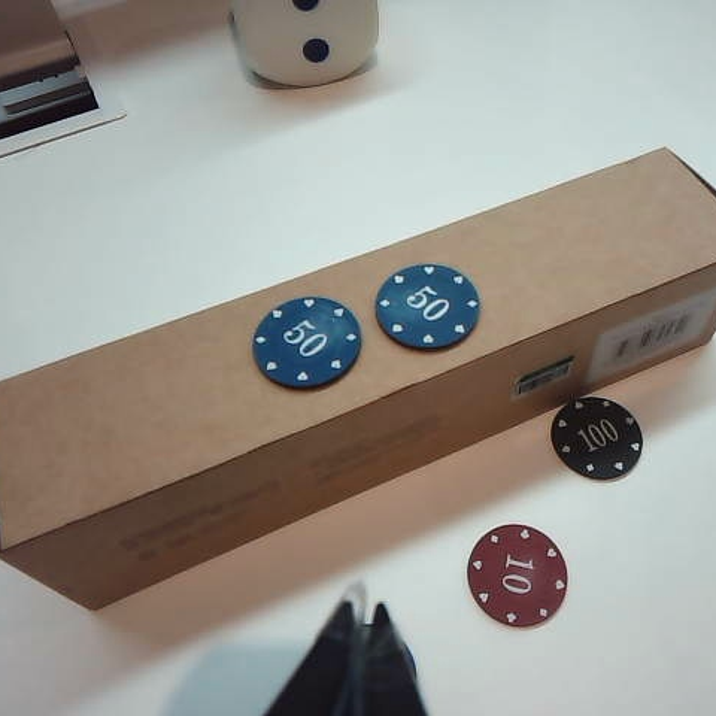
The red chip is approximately 0.039 metres in width.
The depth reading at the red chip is 0.263 metres.
